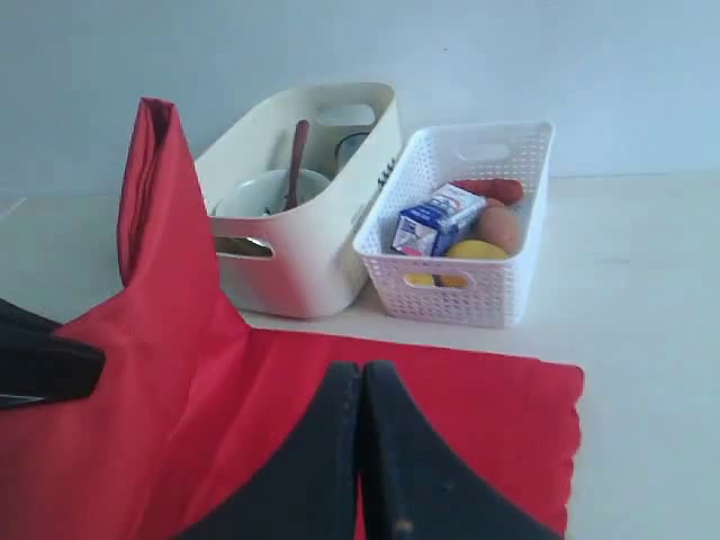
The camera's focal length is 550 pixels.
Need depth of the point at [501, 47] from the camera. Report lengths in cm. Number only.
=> 54.5
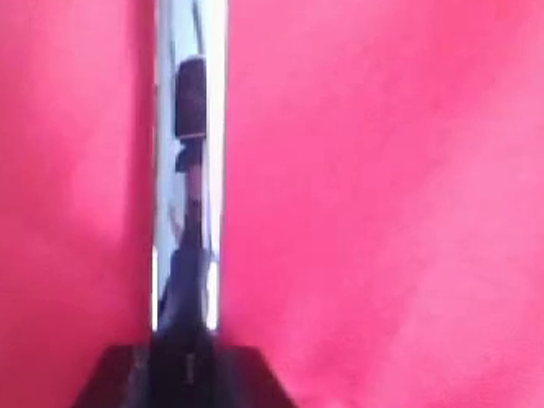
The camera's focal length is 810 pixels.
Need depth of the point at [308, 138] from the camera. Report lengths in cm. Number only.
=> 11.5
